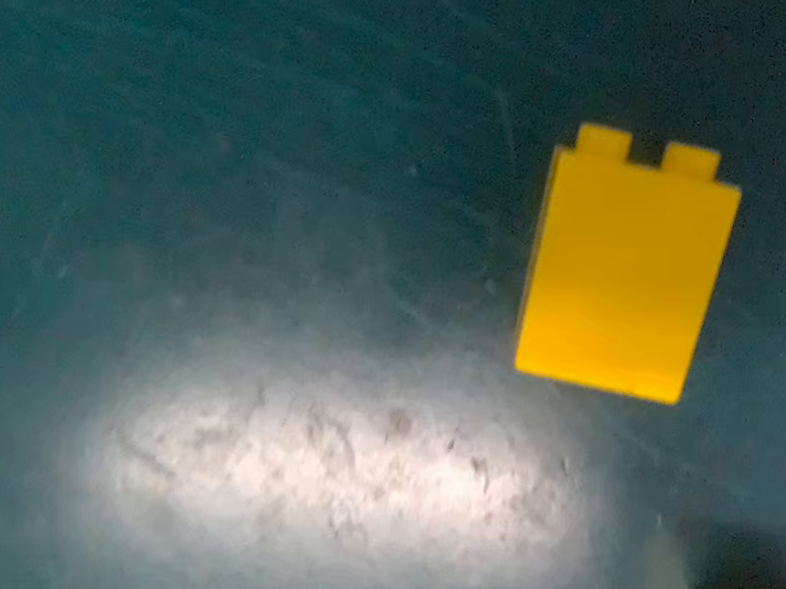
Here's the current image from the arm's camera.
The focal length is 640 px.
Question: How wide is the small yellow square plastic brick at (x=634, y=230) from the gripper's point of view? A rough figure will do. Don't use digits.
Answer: thirty-two millimetres

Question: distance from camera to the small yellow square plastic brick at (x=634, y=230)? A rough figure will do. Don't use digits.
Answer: one hundred thirteen millimetres

